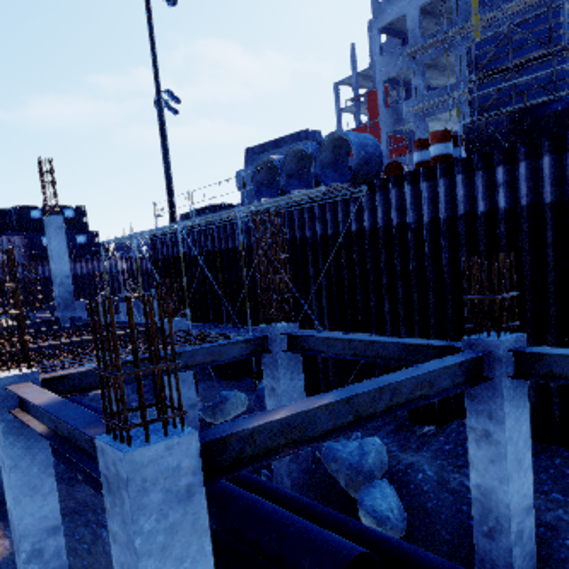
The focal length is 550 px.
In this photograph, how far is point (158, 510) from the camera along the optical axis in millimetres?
4089

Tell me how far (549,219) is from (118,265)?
43.8 meters

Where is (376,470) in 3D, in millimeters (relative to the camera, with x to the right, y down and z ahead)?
(1969, 3979, 11229)

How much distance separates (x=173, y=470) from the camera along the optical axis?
418 cm

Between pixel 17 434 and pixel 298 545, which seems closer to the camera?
pixel 298 545

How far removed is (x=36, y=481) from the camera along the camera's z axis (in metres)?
8.22

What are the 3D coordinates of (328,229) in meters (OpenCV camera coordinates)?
(1.32, -1.51, 15.97)

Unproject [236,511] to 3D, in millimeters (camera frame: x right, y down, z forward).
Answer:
(-681, 3322, 7737)

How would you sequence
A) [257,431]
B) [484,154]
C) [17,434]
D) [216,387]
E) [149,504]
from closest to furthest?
[149,504], [257,431], [17,434], [484,154], [216,387]

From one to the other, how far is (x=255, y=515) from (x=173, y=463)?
12.5ft

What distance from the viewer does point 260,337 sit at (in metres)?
11.1

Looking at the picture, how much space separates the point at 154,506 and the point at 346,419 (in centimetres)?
228

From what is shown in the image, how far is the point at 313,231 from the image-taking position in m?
16.7

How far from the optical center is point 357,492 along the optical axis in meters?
10.2

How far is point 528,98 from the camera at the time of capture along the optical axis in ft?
39.0

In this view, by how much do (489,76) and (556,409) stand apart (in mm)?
7558

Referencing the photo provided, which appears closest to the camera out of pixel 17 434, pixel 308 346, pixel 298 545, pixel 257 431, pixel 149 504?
pixel 149 504

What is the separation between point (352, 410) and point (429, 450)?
7.44 metres

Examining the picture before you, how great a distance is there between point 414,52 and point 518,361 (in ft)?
127

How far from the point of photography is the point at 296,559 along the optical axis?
6.51 meters

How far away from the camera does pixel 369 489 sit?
10.3 metres

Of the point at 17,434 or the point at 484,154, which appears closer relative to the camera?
the point at 17,434

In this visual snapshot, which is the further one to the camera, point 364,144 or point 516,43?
point 364,144
